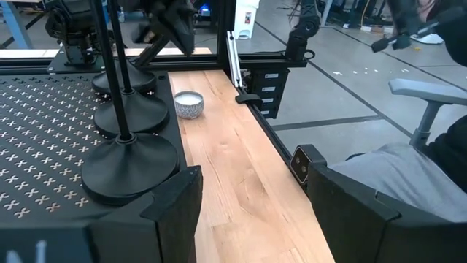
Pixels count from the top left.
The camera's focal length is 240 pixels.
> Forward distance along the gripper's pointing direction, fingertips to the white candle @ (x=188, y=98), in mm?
Estimated 379 mm.
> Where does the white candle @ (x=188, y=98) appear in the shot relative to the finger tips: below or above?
The white candle @ (x=188, y=98) appears above the finger tips in the shot.
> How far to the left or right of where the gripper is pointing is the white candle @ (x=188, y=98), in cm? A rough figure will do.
Around 11 cm to the left.
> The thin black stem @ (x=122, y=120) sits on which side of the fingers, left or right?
For the thin black stem @ (x=122, y=120), it's left.
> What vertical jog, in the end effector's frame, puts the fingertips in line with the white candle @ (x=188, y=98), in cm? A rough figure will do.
Move the gripper 4 cm down.
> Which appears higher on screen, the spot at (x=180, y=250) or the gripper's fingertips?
The gripper's fingertips are higher in the picture.
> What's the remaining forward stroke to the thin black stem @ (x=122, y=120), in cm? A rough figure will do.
Still 5 cm.
